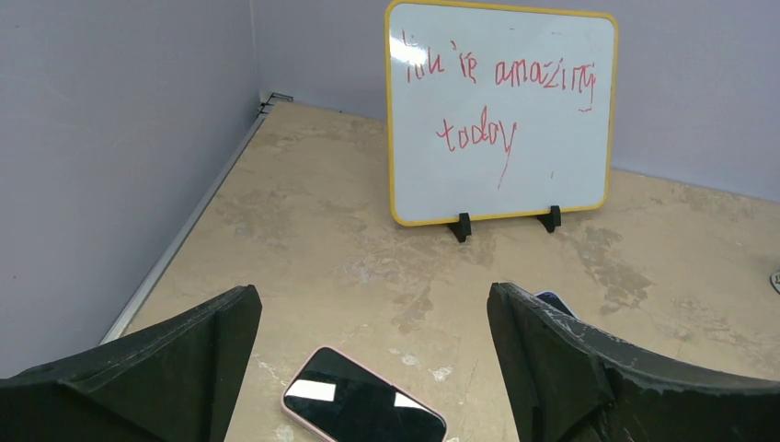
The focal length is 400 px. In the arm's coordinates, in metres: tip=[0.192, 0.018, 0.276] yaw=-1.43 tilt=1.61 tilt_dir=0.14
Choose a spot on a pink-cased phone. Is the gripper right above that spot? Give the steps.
Pink-cased phone: at (363, 405)
Going straight down, the gripper lands: below the picture
Offset right in the picture ≈ 0.019 m
Offset up in the picture ≈ 0.052 m
Picture right, in the arm's axes = (cos(yaw), sin(yaw)) = (cos(-1.43), sin(-1.43)) = (0.140, -0.990)
Picture up, in the arm's axes = (-sin(yaw), cos(yaw)) = (0.990, 0.140)
Move = offset right · picture right + offset up · picture up = 0.019 · (0.140, -0.990) + 0.052 · (0.990, 0.140) = (0.054, -0.012) m
New position = tip + move = (0.192, 0.018) + (0.054, -0.012) = (0.246, 0.006) m
Length of the move = √(0.054² + (-0.012)²) = 0.055 m
Lined up (within 0.02 m)? 0.055 ≥ 0.02, so no
